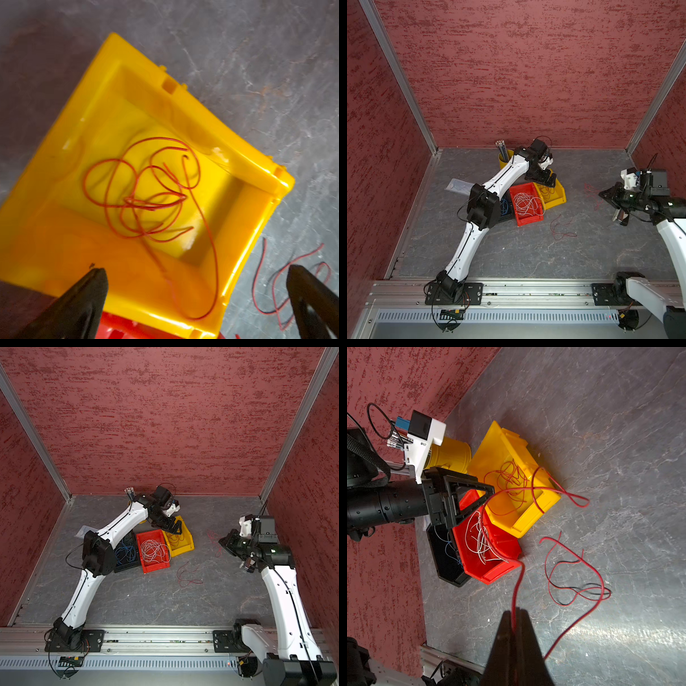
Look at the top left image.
(1) gripper pushed 3 inches where it points... still short of the yellow bin at (134, 59)?
Solution: no
(2) how far should the hand go to the side and up or down to be in front of the yellow bin at (134, 59)
Measure in inches. Count right and up as positive.
Solution: [-1.2, 3.6]
